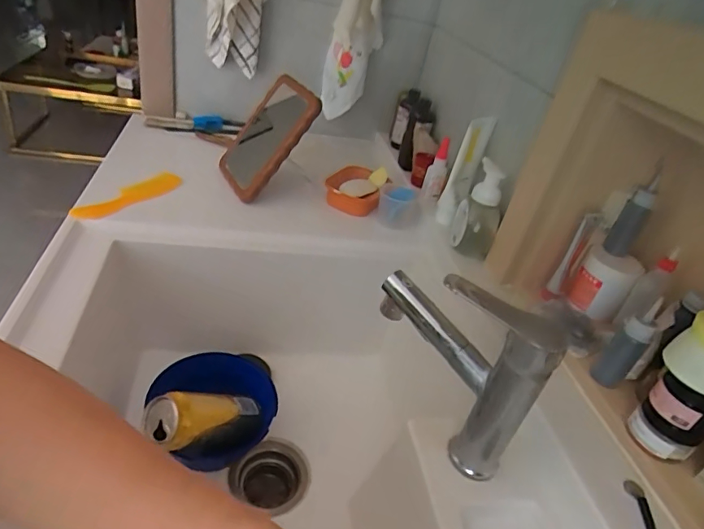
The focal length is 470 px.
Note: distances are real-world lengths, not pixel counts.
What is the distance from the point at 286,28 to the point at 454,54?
383 millimetres

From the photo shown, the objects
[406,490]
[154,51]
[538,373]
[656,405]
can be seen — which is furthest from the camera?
[154,51]

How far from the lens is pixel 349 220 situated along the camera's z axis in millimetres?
857

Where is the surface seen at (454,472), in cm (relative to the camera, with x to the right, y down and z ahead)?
(10.4, 21.1, 47.7)

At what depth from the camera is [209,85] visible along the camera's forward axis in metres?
1.125

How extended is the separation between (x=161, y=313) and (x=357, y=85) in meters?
0.647

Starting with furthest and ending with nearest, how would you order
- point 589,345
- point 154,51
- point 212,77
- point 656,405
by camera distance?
point 212,77 > point 154,51 > point 589,345 > point 656,405

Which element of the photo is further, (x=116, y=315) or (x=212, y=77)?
(x=212, y=77)

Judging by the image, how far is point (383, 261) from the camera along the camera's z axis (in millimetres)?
774

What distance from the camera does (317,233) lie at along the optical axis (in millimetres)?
813

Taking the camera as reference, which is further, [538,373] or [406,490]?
[406,490]

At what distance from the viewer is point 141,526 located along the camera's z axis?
0.263 metres

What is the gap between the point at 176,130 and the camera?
3.355 ft

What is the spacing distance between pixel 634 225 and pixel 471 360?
0.317 meters

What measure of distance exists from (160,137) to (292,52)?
1.148ft

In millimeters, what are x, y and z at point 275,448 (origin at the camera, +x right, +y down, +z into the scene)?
(-114, 273, 697)

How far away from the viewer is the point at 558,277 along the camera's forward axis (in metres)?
0.634

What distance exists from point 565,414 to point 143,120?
0.977 meters

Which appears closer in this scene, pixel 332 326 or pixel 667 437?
pixel 667 437

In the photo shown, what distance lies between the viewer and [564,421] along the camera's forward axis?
0.519m

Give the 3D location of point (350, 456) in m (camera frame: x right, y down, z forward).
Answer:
(-0.002, 0.312, 0.761)

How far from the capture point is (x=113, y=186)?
1011 mm

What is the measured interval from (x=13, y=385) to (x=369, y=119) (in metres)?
1.004
